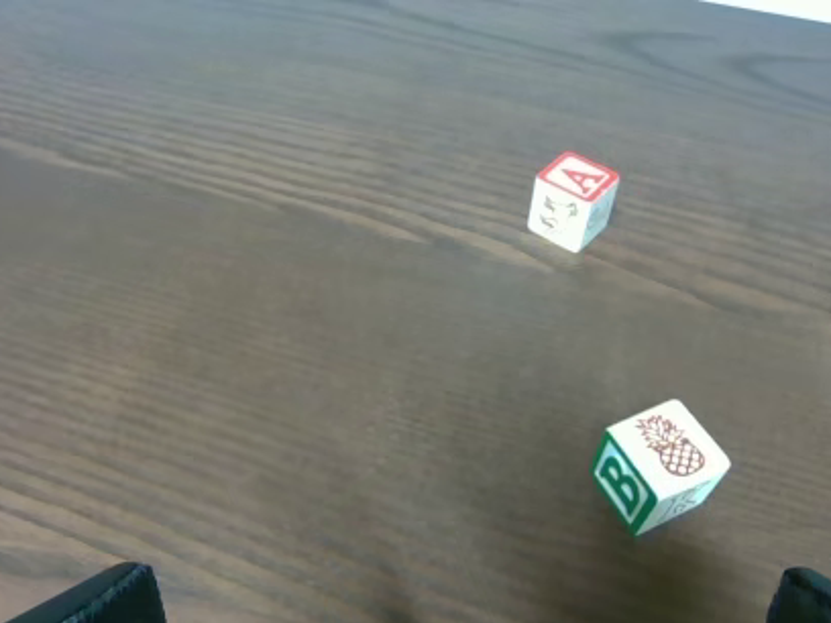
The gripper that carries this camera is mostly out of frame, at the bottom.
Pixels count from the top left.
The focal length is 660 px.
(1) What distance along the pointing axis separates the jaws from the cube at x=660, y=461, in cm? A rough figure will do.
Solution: approximately 11 centimeters
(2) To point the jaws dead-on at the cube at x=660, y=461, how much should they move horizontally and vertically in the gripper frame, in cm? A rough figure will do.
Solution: right 6 centimeters, then down 5 centimeters
